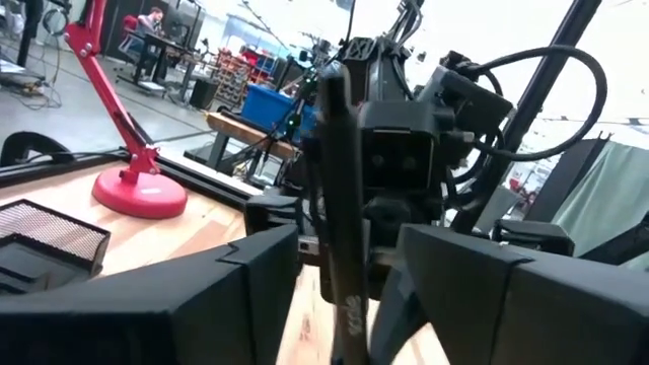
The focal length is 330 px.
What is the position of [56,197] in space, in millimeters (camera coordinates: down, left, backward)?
(17, 396, -476)

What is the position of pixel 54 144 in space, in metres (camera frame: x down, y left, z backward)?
(-0.067, 0.449, -0.535)

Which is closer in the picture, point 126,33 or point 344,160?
point 344,160

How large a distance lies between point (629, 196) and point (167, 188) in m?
2.809

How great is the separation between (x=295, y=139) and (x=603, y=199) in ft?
7.361

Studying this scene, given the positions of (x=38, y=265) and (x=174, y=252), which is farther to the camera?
(x=174, y=252)

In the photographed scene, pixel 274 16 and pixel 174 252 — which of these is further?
pixel 274 16

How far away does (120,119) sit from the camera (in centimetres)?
52.8

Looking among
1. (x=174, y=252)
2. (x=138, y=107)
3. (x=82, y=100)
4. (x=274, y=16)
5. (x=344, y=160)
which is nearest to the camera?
(x=344, y=160)

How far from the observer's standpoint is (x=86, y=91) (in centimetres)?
403.5

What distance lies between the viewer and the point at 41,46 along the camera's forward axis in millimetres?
3942

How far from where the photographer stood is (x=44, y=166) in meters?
0.507

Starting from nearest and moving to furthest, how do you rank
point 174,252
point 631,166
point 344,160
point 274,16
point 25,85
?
point 344,160
point 174,252
point 631,166
point 25,85
point 274,16

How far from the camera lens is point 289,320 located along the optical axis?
0.435 metres

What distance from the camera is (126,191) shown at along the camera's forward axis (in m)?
0.526

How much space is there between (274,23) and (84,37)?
15.200 ft

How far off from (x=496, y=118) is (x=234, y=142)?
1870 mm

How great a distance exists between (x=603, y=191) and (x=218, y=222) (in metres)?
2.807

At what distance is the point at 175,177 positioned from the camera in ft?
2.292

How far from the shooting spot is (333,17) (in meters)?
4.551

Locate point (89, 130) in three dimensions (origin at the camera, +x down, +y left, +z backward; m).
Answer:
(-0.507, 2.182, -2.995)

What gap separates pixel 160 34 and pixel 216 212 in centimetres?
520.0

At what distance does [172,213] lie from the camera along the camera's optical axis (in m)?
0.558
